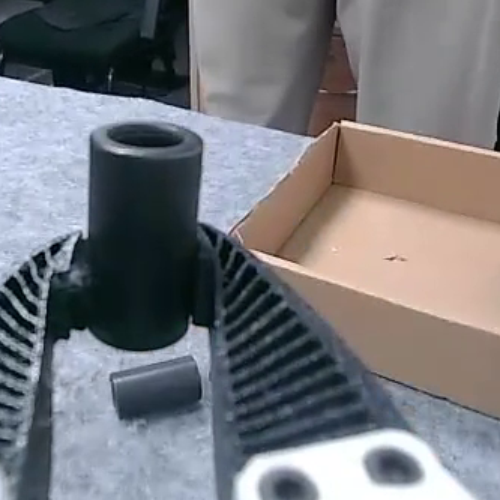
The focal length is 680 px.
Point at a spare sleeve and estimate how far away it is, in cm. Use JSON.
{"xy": [155, 385], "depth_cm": 25.9}
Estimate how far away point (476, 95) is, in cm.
64.5
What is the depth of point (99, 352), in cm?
29.3
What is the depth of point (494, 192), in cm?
36.3
